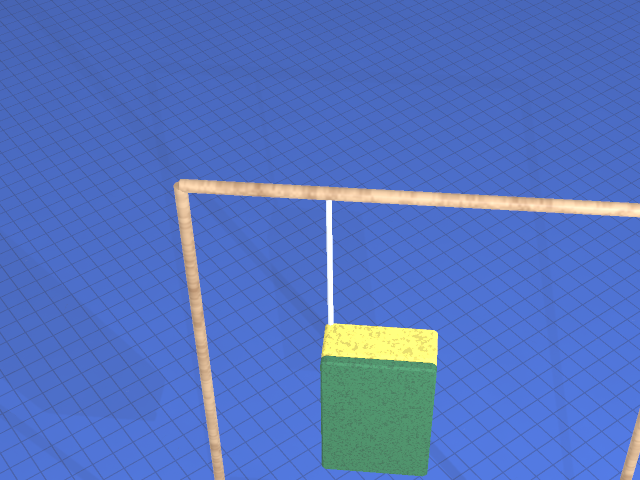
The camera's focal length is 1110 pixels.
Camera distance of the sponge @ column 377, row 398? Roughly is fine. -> Around 57 centimeters.
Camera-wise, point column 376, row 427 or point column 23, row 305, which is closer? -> That's point column 376, row 427.
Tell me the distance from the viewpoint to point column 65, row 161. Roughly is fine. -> About 112 centimeters from the camera.
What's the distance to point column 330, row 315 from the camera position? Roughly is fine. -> Estimated at 57 centimeters.
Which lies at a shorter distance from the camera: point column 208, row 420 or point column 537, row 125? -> Point column 208, row 420 is closer.
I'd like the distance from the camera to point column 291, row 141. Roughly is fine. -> Somewhere near 113 centimeters.
